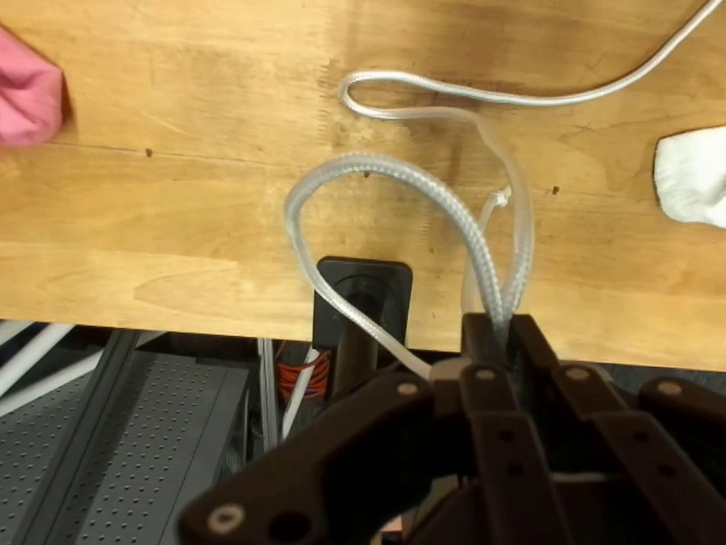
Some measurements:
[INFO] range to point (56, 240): 44 cm
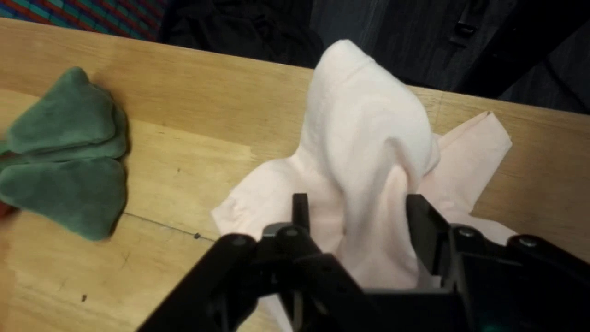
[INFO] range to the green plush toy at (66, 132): 25 cm
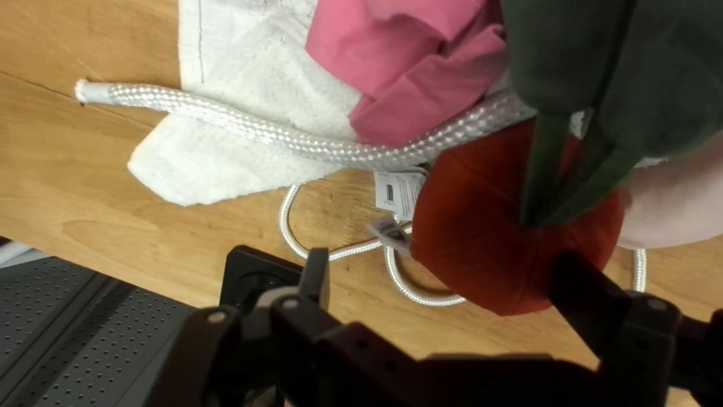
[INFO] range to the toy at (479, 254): 16 cm
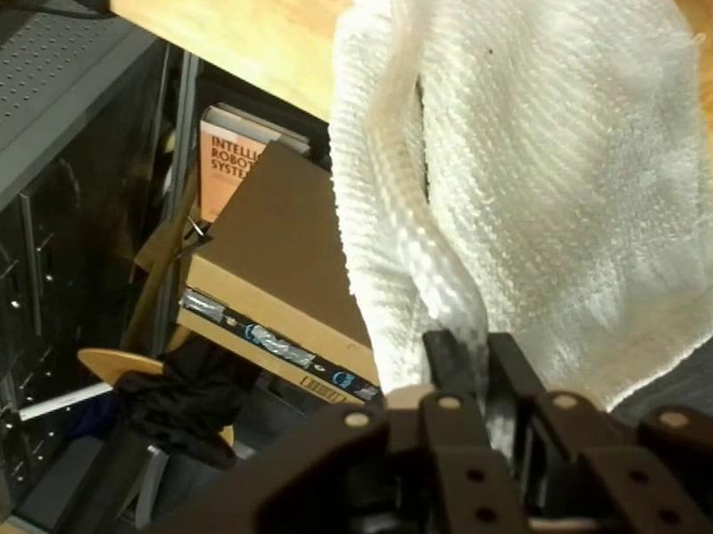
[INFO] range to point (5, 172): 113 cm
